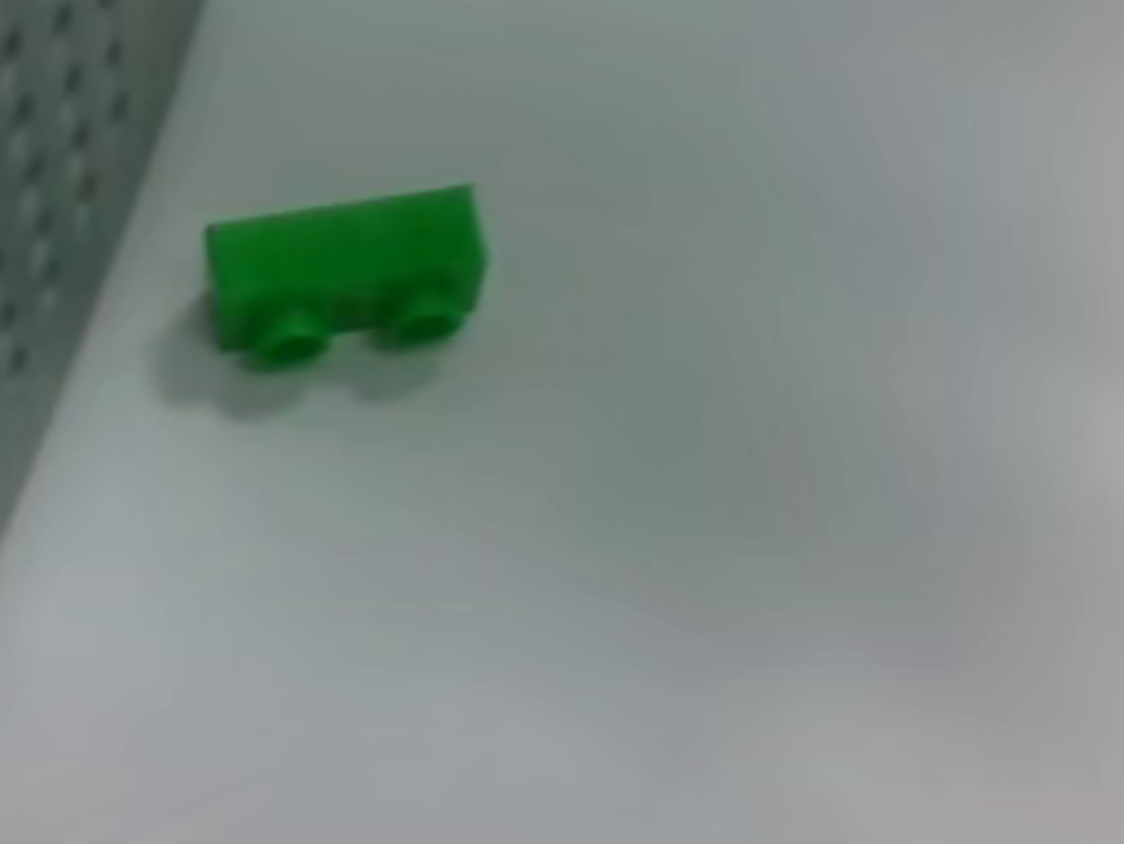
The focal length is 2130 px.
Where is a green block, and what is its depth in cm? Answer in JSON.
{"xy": [372, 267], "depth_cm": 24.0}
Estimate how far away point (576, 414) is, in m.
0.25
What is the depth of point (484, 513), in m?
0.24
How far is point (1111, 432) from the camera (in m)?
0.25
